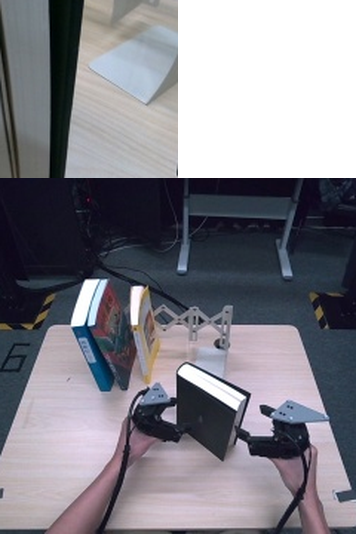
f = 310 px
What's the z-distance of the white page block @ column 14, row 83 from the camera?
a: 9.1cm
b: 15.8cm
a

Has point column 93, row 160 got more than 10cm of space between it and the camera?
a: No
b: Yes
b

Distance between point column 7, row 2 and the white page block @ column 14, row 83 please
2.5cm

